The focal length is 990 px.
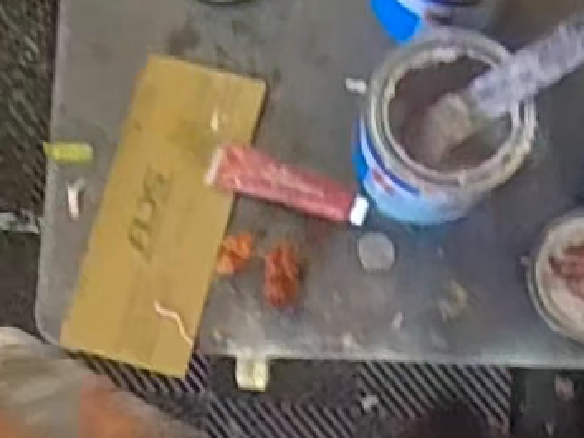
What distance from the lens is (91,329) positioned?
722mm

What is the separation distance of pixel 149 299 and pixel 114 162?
0.351 feet

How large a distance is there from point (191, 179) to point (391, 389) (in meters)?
0.671

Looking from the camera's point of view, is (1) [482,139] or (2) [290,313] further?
(2) [290,313]

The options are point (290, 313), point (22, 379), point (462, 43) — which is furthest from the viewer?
point (290, 313)

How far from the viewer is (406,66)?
0.641 m

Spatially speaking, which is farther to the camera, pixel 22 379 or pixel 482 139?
pixel 482 139

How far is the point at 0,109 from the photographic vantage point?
1.407 meters

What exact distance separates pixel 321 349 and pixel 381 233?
0.316 feet

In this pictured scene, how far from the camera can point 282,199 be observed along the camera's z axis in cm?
72.2

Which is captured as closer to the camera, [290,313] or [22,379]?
[22,379]

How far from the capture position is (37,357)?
358 millimetres

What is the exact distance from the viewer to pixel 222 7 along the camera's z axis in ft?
2.533

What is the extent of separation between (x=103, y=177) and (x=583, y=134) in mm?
359

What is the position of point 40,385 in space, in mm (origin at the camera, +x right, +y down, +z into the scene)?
(-89, 59, 348)

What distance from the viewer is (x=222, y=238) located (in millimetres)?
735

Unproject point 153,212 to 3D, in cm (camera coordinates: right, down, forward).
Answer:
(-10.4, -0.5, 73.7)

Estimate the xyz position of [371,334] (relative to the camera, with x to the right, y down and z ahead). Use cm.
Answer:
(5.8, 8.6, 73.0)

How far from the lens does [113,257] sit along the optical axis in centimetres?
73.3

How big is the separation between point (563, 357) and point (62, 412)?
1.616ft

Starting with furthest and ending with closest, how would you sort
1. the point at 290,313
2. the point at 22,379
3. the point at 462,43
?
the point at 290,313 → the point at 462,43 → the point at 22,379

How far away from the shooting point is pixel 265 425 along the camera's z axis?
1.325 metres

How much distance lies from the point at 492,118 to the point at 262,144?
0.185 metres
